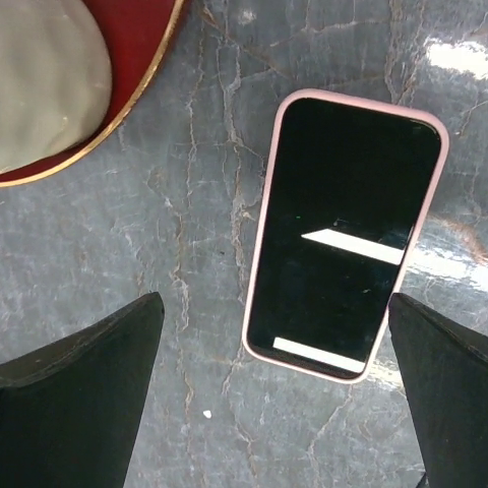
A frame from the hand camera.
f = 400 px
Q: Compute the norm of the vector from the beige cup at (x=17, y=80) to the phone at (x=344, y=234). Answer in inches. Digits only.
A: 5.7
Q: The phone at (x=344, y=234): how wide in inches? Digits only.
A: 2.9
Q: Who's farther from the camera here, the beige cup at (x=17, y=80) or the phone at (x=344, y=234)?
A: phone
